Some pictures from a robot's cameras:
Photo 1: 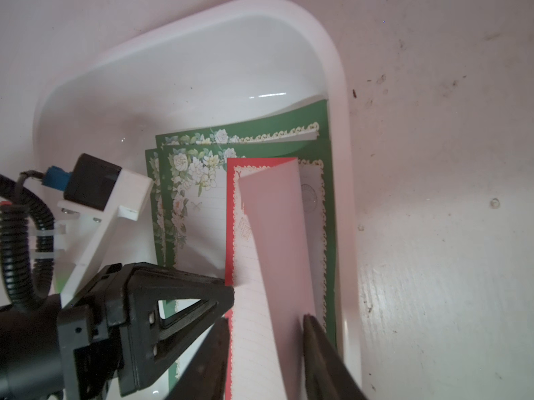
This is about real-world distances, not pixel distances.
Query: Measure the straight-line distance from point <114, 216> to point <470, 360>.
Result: 26.4cm
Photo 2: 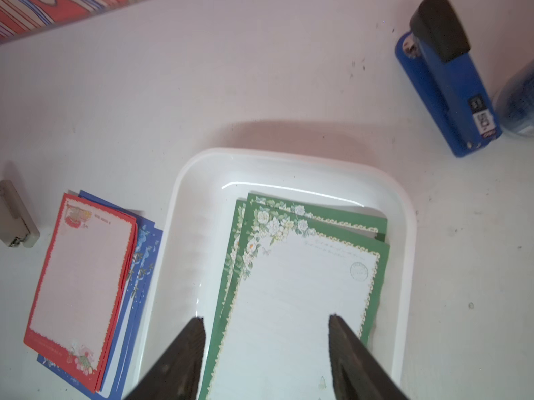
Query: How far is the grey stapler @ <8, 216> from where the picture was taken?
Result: 40.3cm
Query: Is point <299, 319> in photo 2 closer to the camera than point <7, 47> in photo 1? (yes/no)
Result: Yes
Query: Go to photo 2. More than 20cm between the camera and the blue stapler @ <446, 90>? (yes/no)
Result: Yes
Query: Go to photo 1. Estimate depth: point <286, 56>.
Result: 14.2cm
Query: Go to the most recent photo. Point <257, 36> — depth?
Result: 34.6cm
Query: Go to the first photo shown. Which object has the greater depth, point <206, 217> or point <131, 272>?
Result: Point <206, 217>
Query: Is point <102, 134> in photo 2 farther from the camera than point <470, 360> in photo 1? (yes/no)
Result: Yes
